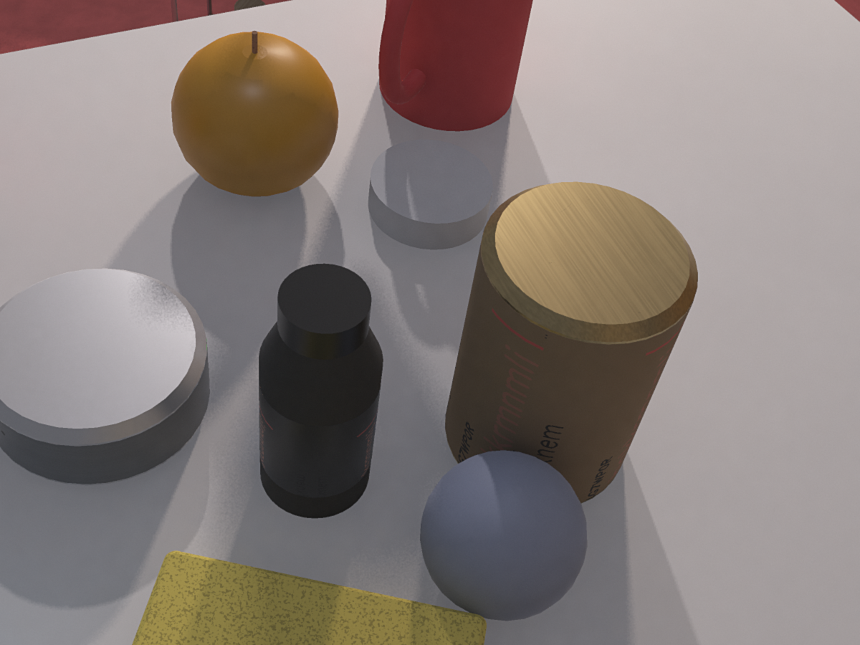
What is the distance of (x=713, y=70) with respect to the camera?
63.3 cm

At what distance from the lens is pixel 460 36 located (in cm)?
52.8

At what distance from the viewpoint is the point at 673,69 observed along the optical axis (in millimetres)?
629

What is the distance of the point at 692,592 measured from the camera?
0.41 metres

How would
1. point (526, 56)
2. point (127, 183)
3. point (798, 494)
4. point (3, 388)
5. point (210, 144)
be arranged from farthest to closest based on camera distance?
point (526, 56), point (127, 183), point (210, 144), point (798, 494), point (3, 388)

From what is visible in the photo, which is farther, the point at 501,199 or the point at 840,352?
the point at 501,199

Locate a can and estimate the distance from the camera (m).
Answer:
(568, 329), 0.348 m

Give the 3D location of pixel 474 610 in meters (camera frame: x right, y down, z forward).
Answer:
(0.015, 0.097, 0.373)

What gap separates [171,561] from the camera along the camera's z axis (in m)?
0.37

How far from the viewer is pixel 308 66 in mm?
491

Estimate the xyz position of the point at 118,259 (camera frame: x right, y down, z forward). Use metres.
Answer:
(-0.138, -0.028, 0.490)

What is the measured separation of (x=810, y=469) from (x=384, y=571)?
7.24 inches

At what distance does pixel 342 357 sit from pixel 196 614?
3.79 inches

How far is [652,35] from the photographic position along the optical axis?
2.129ft

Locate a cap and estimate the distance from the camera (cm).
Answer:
(429, 194), 51.4 cm

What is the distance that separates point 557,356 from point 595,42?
1.097ft

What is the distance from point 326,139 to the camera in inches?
19.59

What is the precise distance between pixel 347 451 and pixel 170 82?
272 mm

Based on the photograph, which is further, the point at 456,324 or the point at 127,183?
the point at 127,183
